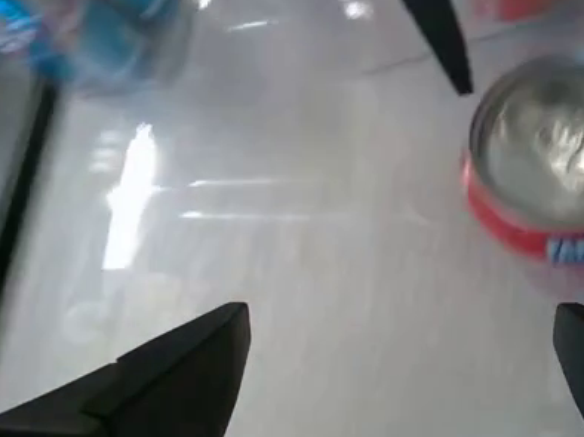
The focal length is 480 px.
[request] State whether the blue soda can at pixel (27, 15) appears left or right of the gripper.
[reply] left
[request] Advance the TCP 160 mm along its approach direction: would it remain short of the blue soda can at pixel (27, 15)?
[reply] Yes
[request] Determine the vertical component, in the gripper camera image, of the blue soda can at pixel (27, 15)'s offset from the gripper's pointing line. Report lengths in millimeters.
[reply] up 92
